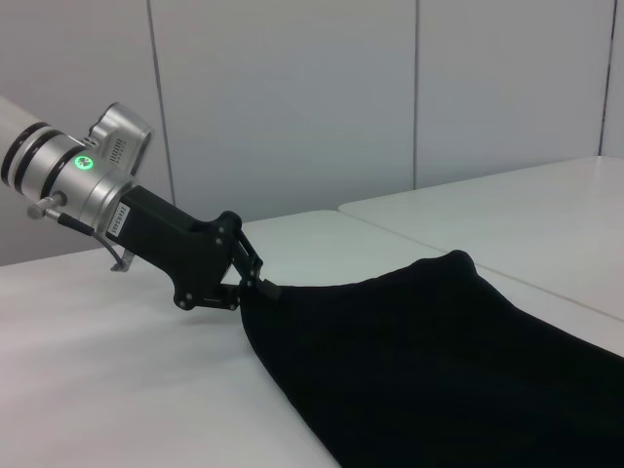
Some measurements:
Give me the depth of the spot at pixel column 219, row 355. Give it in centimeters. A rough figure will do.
46 centimeters
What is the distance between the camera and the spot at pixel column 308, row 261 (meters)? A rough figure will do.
0.65 meters
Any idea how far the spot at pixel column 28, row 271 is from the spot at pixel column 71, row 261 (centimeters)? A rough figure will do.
5 centimeters
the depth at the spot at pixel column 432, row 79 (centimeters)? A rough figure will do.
95 centimeters
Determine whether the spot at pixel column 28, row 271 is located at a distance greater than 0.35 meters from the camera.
yes
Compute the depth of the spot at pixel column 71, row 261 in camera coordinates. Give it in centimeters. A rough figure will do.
69 centimeters
